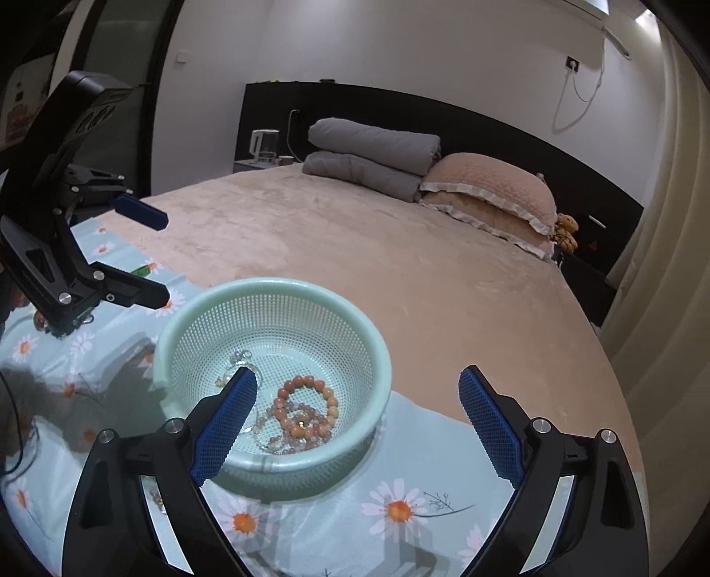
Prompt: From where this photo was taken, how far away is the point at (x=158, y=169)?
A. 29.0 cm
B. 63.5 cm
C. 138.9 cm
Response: C

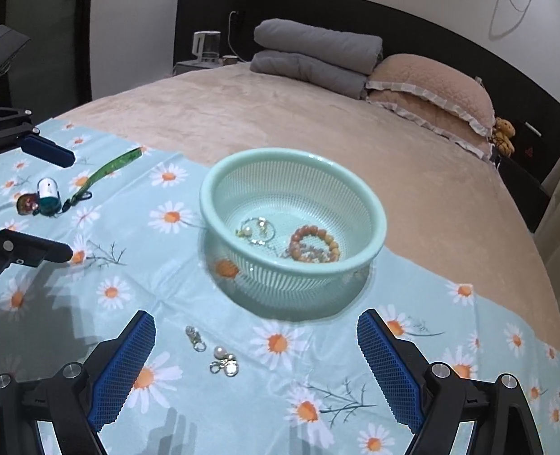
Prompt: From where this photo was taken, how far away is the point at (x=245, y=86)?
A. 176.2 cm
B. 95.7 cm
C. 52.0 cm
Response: B

